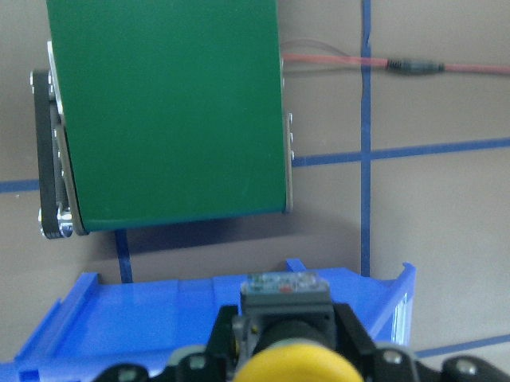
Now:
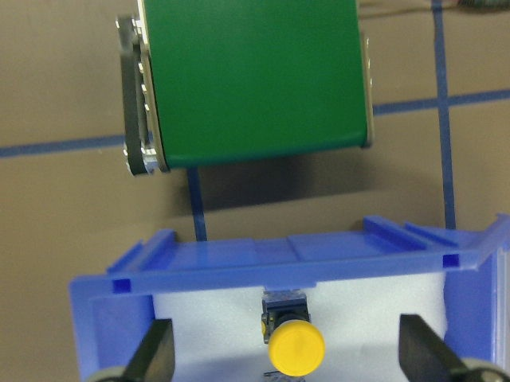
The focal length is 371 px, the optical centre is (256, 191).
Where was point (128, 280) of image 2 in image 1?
[36, 371]
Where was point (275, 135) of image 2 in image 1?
[196, 205]
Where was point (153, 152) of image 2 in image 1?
[70, 218]
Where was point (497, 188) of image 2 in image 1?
[408, 234]
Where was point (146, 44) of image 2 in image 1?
[60, 113]
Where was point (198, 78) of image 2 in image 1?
[117, 148]
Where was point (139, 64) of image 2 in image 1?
[54, 130]
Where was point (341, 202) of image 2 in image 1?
[265, 246]
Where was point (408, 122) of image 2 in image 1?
[332, 174]
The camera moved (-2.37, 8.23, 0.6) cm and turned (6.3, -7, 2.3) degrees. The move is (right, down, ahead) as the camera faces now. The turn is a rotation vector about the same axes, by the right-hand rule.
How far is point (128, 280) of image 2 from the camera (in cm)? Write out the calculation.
In image 1: (36, 371)
Lens distortion: small
Without the rotation = (36, 371) rotated by (-6.3, 7, -2.3) degrees = (90, 419)
Parallax in y = 419 - 280 = 139 px
Pixels from centre = 419 - 191 = 228 px
Depth = (focal length × move down - pixels from centre × move ahead) / parallax = (371 × 8.23 - 228 × 0.6) / 139 = (3053.33 - 136.8) / 139 = 2916.53 / 139 = 21.0 cm
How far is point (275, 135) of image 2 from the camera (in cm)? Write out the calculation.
In image 1: (196, 205)
Lens distortion: small
Without the rotation = (196, 205) rotated by (-6.3, 7, -2.3) degrees = (243, 247)
Parallax in y = 247 - 135 = 112 px
Pixels from centre = 247 - 191 = 56 px
Depth = (focal length × move down - pixels from centre × move ahead) / parallax = (371 × 8.23 - 56 × 0.6) / 112 = (3053.33 - 33.6) / 112 = 3019.73 / 112 = 27.0 cm
